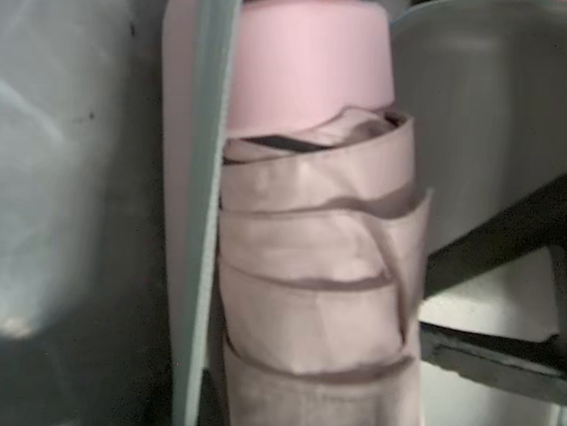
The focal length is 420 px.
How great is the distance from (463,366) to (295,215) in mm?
104

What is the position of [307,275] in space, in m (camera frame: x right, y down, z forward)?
(0.004, 0.011, 0.086)

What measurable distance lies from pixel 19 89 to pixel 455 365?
15.4 centimetres

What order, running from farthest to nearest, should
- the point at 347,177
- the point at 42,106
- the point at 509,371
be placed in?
the point at 509,371
the point at 347,177
the point at 42,106

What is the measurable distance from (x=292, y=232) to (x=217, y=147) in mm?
23

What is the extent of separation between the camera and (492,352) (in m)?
0.15

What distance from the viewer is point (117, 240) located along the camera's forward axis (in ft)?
0.27

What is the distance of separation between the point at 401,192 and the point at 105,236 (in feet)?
0.20

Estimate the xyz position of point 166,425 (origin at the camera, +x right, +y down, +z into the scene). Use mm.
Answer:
(-22, 36, 78)

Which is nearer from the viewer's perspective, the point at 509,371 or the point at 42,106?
the point at 42,106

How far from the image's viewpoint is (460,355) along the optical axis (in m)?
0.16

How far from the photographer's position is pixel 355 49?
8.3 centimetres

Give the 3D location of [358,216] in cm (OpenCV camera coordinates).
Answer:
(1.3, 0.0, 8.5)

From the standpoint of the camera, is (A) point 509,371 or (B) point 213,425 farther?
(A) point 509,371

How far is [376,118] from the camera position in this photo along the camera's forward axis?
8.8cm

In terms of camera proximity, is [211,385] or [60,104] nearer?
[60,104]

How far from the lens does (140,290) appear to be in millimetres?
90

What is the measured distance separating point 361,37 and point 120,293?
0.225ft

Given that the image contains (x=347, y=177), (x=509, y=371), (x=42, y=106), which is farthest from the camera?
(x=509, y=371)

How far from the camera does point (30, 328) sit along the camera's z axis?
0.223 ft

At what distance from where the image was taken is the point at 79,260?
0.07m

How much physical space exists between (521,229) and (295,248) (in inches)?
3.40

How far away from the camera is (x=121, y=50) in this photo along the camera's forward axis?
7.6 centimetres
